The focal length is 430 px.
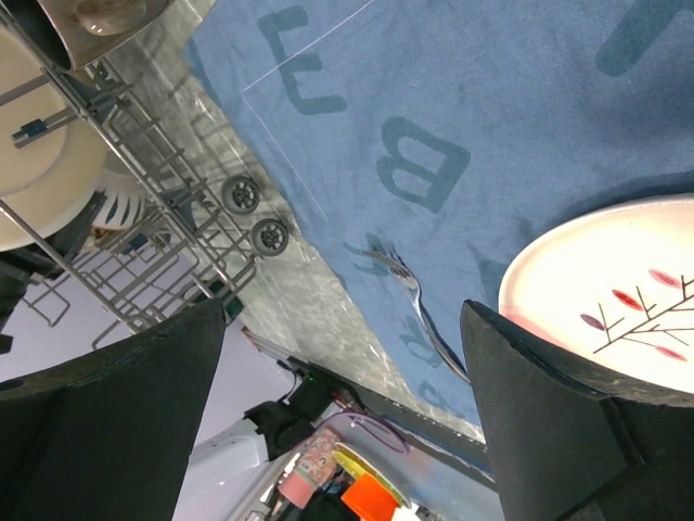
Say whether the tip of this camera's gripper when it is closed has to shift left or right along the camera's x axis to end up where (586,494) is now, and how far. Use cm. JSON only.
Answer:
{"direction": "right", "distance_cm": 4.4}

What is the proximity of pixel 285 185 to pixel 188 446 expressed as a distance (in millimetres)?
237

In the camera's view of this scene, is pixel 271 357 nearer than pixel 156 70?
No

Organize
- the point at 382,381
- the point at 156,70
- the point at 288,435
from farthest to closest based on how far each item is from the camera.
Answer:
the point at 288,435 → the point at 382,381 → the point at 156,70

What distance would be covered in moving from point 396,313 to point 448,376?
8.0 centimetres

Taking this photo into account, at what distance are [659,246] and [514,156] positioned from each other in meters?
0.065

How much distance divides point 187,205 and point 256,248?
73mm

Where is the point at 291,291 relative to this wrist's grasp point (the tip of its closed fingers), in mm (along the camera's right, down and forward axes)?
(-75, 23, 386)

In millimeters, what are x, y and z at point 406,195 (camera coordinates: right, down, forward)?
(29, -36, 245)

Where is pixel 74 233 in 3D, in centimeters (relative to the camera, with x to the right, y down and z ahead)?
(-26.6, -2.3, 40.0)

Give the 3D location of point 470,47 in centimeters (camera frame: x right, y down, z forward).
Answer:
(4.3, -8.0, 16.0)

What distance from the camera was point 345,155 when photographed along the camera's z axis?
0.260 meters

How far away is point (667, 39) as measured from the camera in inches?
4.73

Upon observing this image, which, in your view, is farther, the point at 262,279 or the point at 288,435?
the point at 288,435

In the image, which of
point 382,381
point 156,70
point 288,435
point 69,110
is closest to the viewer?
point 69,110

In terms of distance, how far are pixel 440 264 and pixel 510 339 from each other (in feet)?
0.547

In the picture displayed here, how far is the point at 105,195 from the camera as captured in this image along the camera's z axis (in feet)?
1.390

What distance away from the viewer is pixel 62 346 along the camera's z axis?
2.464 feet

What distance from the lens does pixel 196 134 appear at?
0.400m

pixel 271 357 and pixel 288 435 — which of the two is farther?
pixel 271 357

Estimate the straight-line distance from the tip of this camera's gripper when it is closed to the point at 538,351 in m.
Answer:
0.071

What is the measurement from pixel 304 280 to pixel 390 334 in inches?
4.97

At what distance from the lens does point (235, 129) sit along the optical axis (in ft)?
1.084

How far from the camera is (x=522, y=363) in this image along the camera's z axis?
0.306 ft

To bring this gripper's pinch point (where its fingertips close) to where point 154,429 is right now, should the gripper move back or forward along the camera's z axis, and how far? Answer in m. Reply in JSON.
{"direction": "back", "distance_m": 0.049}

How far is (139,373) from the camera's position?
0.093 meters

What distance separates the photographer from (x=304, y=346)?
0.690 metres
